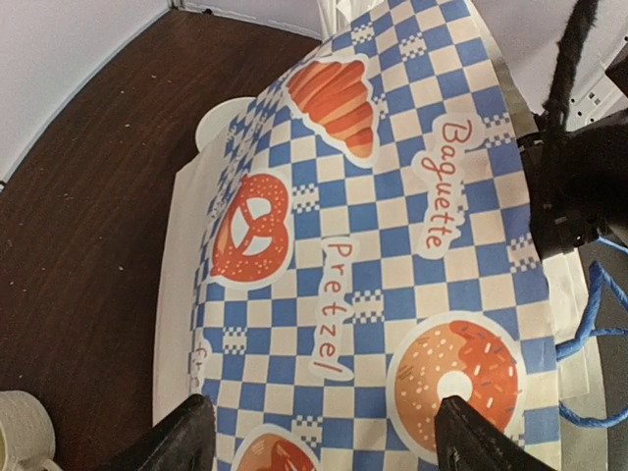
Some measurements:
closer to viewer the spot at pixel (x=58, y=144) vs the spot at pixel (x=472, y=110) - The spot at pixel (x=472, y=110).
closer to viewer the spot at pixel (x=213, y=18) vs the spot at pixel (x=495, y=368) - The spot at pixel (x=495, y=368).
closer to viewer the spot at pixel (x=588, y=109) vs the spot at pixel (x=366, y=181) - The spot at pixel (x=366, y=181).
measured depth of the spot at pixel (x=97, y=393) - 28.0 cm.
